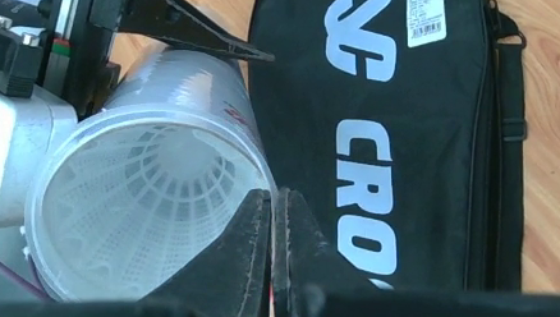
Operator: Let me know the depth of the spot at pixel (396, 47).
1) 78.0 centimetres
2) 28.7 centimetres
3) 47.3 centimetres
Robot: 3
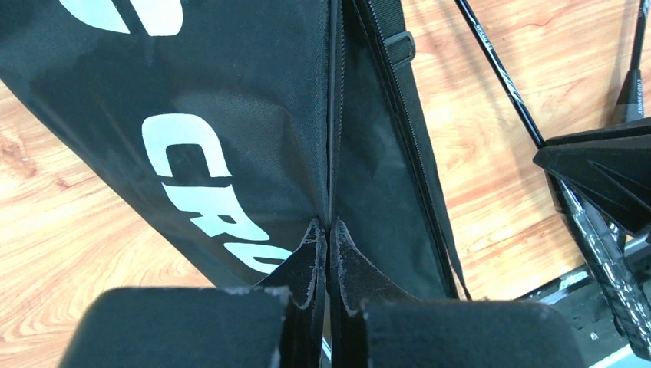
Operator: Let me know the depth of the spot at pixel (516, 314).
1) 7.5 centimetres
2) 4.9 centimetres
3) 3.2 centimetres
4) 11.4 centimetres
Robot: 3
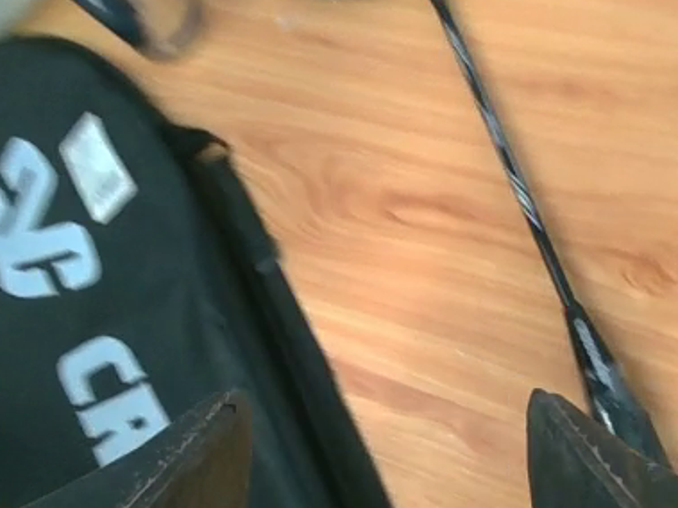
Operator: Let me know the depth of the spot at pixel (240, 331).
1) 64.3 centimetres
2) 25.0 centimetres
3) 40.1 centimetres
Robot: 3
